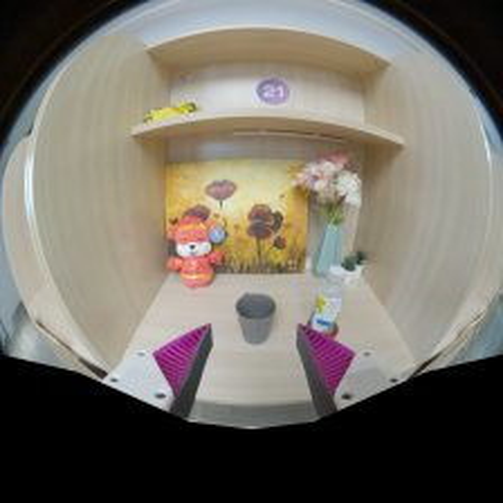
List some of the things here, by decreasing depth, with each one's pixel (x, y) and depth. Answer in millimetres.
- poppy flower painting: [263, 216], 649 mm
- small green potted plant: [360, 257], 640 mm
- small green potted plant: [349, 263], 618 mm
- teal vase: [328, 252], 617 mm
- red plush toy: [194, 239], 576 mm
- purple round sticker: [270, 90], 498 mm
- flower bouquet: [328, 178], 476 mm
- gray cup: [254, 313], 465 mm
- clear plastic bottle: [331, 293], 386 mm
- yellow package: [180, 108], 372 mm

